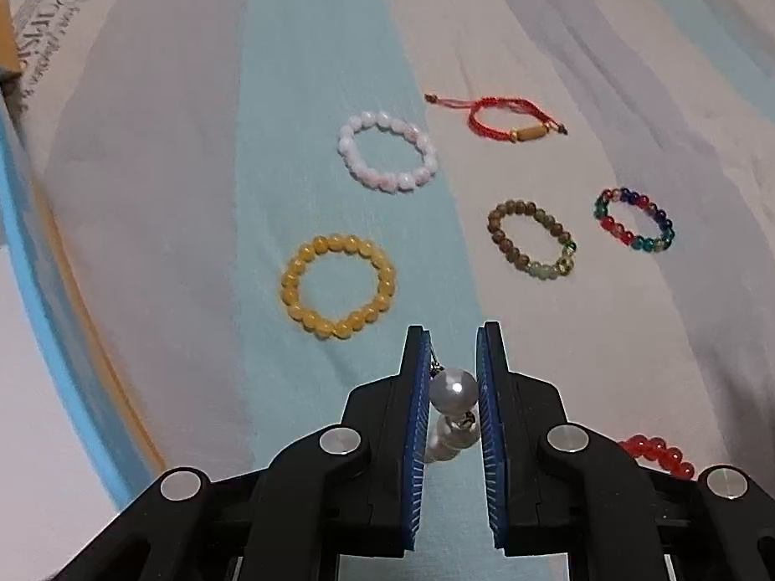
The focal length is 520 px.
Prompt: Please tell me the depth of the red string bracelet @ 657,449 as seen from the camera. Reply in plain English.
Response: The red string bracelet @ 657,449 sits about 27.5 cm away.

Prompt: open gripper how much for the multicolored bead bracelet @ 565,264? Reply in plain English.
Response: Something like 6.5 cm.

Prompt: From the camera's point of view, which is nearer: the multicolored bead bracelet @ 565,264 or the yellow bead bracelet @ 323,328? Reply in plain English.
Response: The yellow bead bracelet.

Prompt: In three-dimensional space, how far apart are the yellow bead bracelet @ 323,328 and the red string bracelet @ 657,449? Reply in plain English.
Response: Best guess: 21.2 cm.

